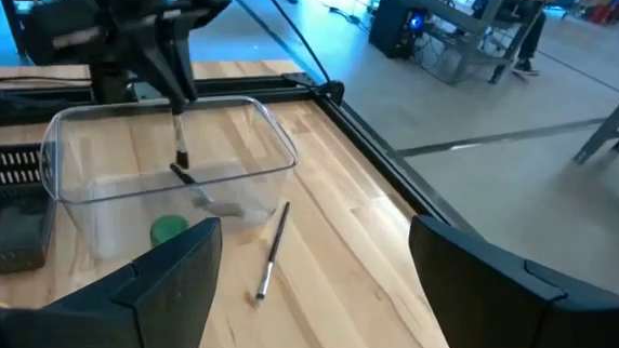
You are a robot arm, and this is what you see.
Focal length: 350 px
<question>is the black tray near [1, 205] on the gripper's right side
Return a boolean.</question>
<answer>False</answer>
<question>What is the projected distance from the fingertips to the black tray along the approach direction, in centimetres? No need to be exact.</question>
<answer>26</answer>
